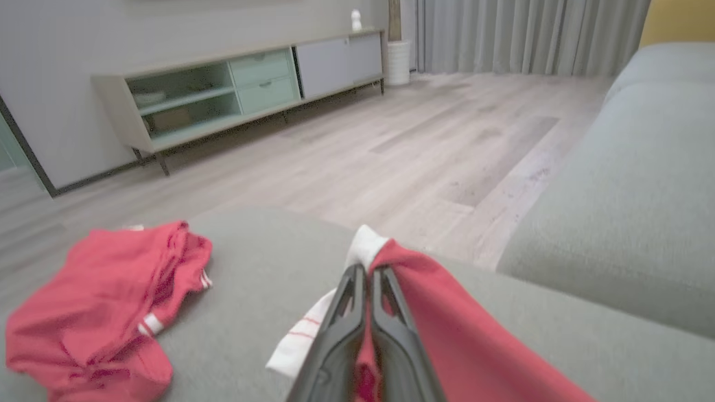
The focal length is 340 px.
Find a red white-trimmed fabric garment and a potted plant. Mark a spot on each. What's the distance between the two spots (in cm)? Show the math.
Red white-trimmed fabric garment: pixel (87, 323), depth ≈ 28.8 cm
Potted plant: pixel (399, 46), depth ≈ 288.7 cm
Difference across the image ≈ 186.5 cm
Depth difference = 288.7 - 28.8 = 259.9 cm
Total distance = √(difference across the image² + depth difference²) = √(186.5² + 259.9²) = 319.9 cm
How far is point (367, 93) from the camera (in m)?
2.959
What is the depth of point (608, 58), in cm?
263.9
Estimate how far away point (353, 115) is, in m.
2.404
